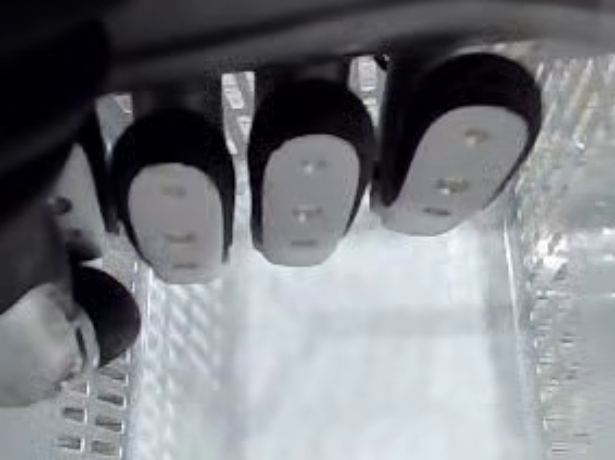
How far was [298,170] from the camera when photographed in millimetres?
93

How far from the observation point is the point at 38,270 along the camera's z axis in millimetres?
76

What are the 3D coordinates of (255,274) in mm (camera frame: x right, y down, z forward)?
(-31, 26, 392)

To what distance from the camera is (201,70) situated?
0.254ft

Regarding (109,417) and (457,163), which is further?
(109,417)

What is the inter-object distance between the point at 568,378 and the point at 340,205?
9.54 inches

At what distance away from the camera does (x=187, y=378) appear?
0.359 m

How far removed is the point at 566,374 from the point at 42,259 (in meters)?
0.280

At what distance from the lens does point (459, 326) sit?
380 millimetres

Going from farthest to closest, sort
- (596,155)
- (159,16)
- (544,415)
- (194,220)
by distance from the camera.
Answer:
(544,415) → (596,155) → (194,220) → (159,16)

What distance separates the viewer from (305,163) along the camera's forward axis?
92 millimetres

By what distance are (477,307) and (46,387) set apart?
317 mm

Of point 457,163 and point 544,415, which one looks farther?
point 544,415

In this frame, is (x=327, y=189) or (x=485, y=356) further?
(x=485, y=356)

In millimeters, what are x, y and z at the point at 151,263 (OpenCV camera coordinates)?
(-27, 6, 110)

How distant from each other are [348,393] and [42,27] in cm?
32.2

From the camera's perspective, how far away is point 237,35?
0.246ft

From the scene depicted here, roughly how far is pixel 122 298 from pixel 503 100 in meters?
0.065

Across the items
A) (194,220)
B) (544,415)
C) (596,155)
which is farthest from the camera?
(544,415)

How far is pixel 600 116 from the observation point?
0.218m

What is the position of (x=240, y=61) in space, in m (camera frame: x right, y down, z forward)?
(-0.008, -0.020, 0.078)

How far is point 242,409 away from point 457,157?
0.280 metres

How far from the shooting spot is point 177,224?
98mm
